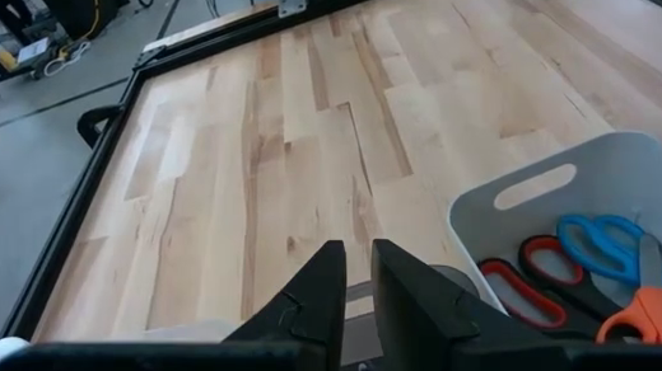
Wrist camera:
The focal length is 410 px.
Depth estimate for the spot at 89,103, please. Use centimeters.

309.5 centimeters

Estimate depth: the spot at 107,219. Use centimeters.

50.5 centimeters

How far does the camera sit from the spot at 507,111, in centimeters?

42.8 centimeters

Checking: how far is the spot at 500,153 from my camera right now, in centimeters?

39.3 centimeters

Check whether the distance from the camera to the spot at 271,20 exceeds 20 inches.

yes

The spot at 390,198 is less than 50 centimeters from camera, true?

yes

